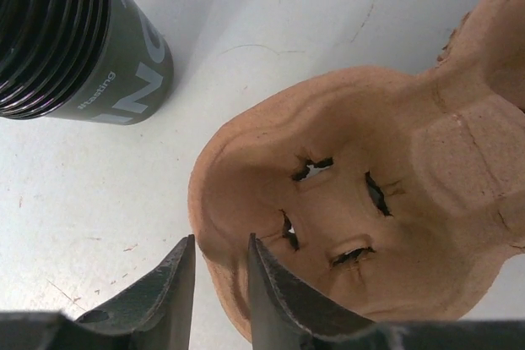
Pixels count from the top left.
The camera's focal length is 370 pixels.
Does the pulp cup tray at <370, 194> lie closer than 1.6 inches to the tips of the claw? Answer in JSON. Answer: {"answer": false}
